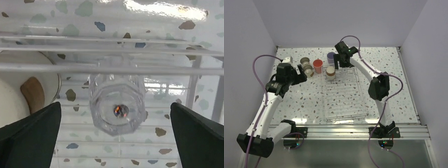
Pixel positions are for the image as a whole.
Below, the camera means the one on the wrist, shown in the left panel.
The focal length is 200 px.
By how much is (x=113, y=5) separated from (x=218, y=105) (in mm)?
164

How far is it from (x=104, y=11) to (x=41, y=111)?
16.5 cm

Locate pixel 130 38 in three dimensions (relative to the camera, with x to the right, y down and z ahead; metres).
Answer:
(0.024, -0.059, 0.255)

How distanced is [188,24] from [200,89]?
0.096m

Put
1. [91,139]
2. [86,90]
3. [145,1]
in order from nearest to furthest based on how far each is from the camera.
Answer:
[145,1] < [86,90] < [91,139]

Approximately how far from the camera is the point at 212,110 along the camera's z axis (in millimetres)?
292

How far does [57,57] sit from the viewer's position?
10.40 inches

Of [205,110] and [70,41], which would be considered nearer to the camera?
[70,41]

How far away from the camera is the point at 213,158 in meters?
0.081

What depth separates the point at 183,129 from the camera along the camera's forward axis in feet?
0.389

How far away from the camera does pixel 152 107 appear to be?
11.43 inches

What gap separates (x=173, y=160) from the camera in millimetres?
325

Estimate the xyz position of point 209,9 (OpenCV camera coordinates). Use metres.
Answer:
(0.123, -0.094, 0.242)

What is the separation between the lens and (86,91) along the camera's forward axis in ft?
0.925

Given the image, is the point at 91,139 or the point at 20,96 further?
the point at 91,139

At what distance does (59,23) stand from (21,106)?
0.462ft

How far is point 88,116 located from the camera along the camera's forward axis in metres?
0.296
